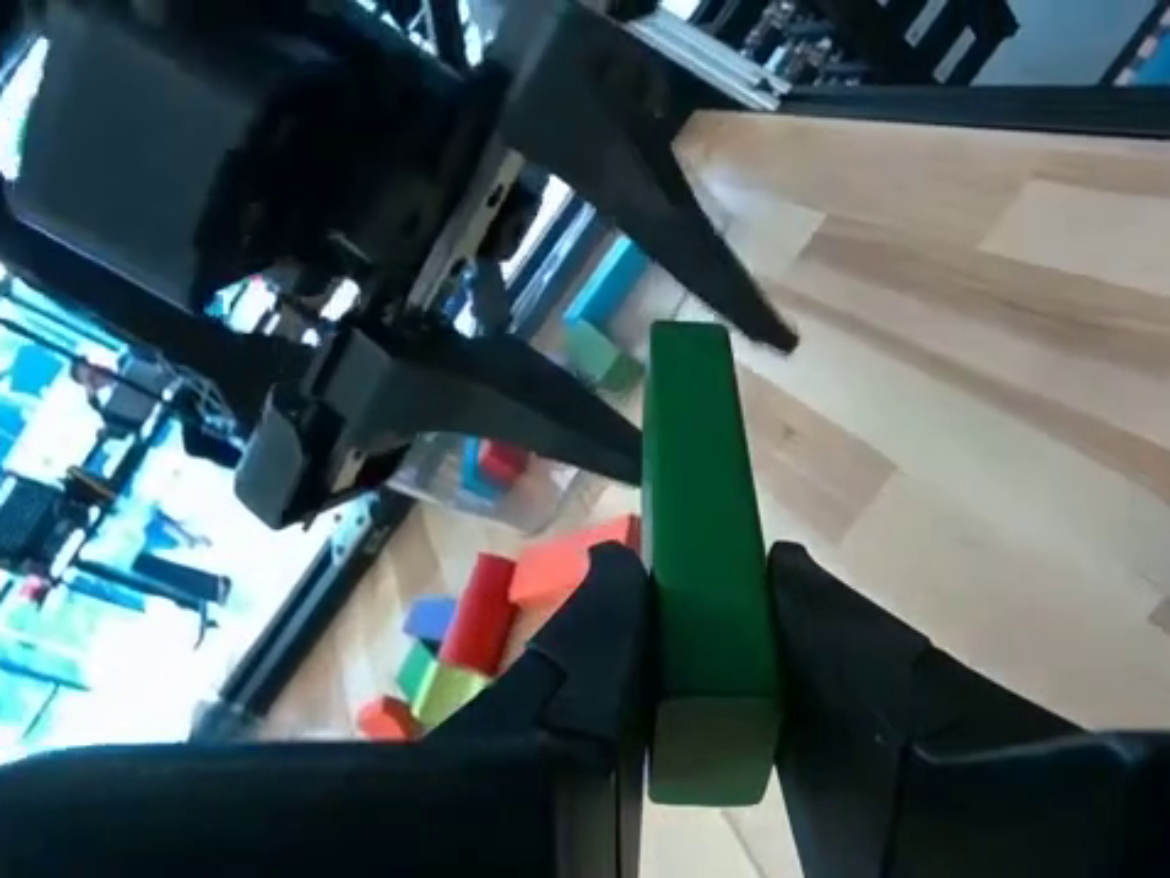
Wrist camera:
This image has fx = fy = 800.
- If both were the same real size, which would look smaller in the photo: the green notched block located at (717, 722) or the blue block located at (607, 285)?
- The blue block.
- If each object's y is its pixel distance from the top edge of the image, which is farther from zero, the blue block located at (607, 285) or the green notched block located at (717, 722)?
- The green notched block.
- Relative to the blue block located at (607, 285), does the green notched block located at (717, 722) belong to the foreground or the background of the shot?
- The foreground.
